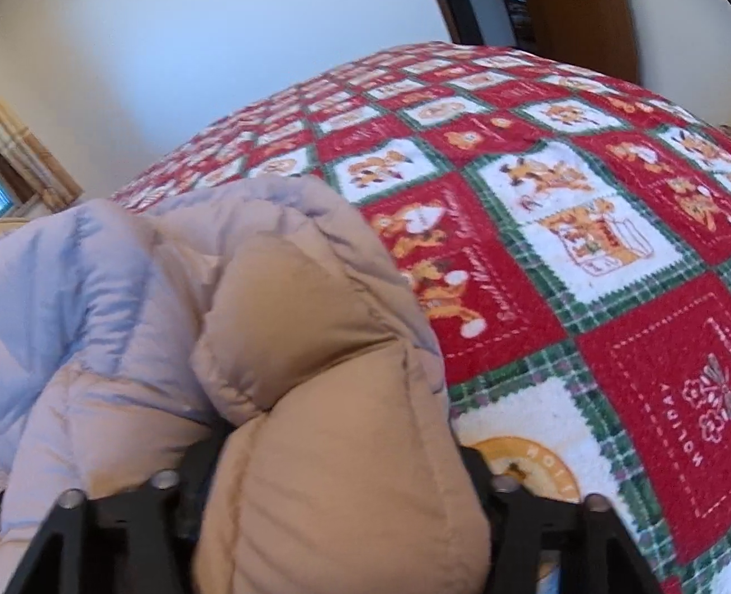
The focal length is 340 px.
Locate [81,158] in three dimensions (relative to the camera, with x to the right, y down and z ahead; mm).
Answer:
(-1734, -942, 1470)

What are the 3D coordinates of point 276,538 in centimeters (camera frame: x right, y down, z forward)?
(-1.6, 4.6, 5.2)

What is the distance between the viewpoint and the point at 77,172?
55.82 inches

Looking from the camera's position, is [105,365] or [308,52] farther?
[308,52]

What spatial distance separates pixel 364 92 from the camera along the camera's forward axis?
49.5 cm

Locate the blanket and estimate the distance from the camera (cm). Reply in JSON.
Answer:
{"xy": [623, 261], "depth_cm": 12.4}

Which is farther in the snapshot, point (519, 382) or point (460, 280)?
point (460, 280)

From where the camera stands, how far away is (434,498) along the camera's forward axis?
60mm

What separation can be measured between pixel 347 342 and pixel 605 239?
13.8 cm

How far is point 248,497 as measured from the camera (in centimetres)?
6.2

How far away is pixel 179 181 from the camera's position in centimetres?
55.4

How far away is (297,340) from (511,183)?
17.2cm

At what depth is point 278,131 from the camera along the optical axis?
19.64 inches

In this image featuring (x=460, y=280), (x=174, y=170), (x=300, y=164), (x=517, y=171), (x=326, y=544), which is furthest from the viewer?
(x=174, y=170)

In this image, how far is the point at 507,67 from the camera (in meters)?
0.39

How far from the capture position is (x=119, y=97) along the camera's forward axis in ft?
4.56

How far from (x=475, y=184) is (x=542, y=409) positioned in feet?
0.49

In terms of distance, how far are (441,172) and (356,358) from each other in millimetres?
184
